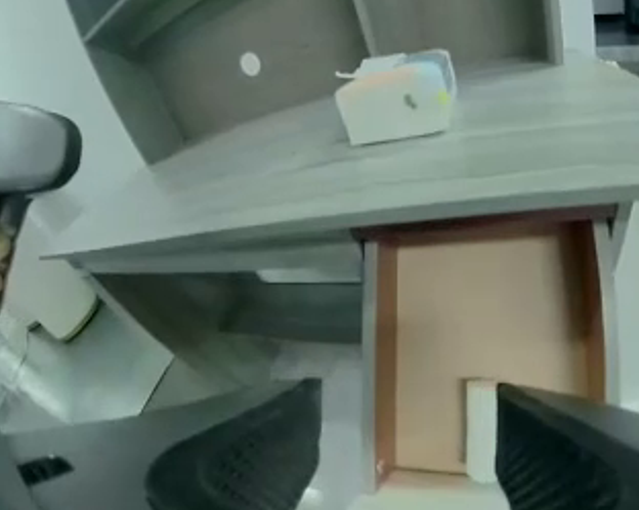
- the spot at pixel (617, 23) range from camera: 169.2 centimeters
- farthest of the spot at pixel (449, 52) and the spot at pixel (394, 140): The spot at pixel (449, 52)
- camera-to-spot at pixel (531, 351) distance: 21.2 centimeters
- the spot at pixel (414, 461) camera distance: 24.8 centimeters
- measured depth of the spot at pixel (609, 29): 168.7 centimeters
